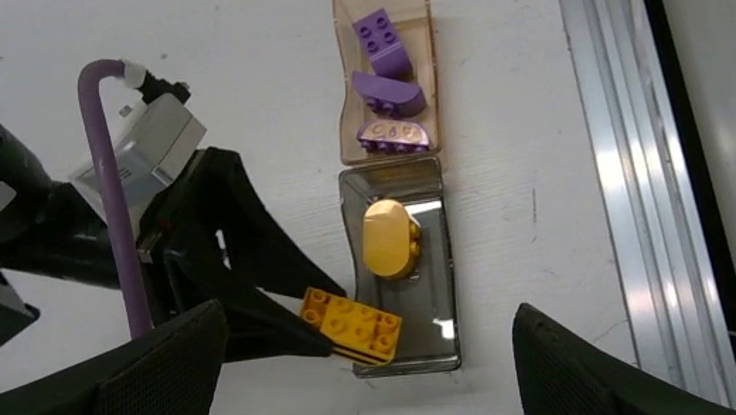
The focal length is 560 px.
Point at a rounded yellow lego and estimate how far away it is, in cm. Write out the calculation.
Location: (391, 238)
Edge pixels: (391, 200), (391, 279)
Span in pixels = 279 - 200 = 79 px
Actual span ≈ 6.4 cm
Depth = focal length * actual span / span in pixels = 560 * 6.4 / 79 = 45.4 cm
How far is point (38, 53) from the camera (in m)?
0.605
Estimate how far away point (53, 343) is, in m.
0.545
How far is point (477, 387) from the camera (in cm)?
45.4
